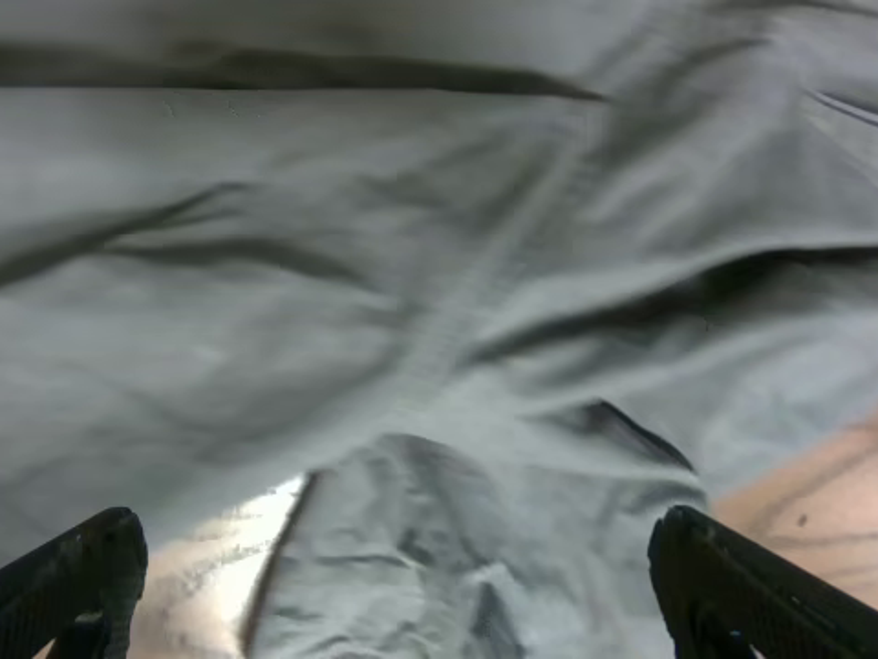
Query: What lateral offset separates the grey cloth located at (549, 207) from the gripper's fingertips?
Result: 6.5 centimetres to the right.
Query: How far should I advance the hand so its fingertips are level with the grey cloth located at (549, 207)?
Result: 18.8 centimetres.
